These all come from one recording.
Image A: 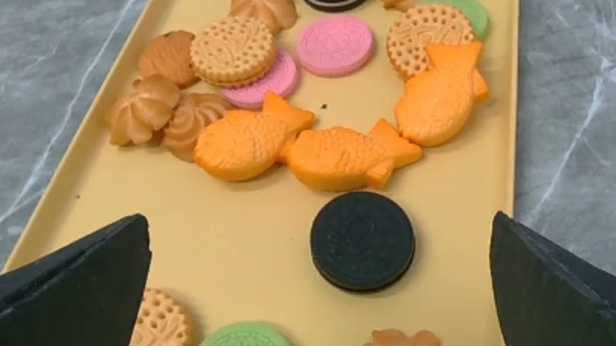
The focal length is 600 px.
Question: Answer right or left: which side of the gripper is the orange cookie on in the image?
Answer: Right

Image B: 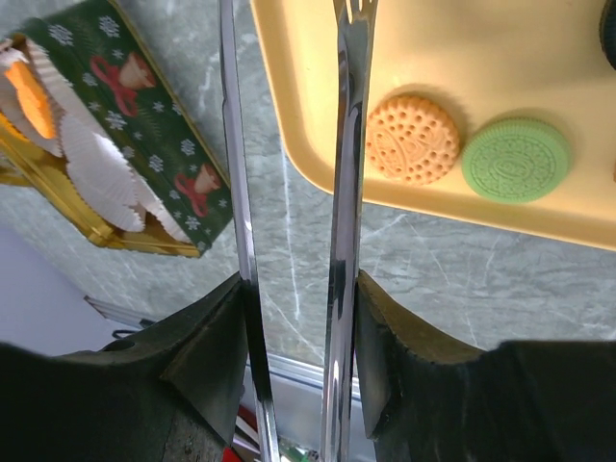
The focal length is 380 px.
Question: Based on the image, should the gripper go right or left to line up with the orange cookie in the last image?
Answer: Right

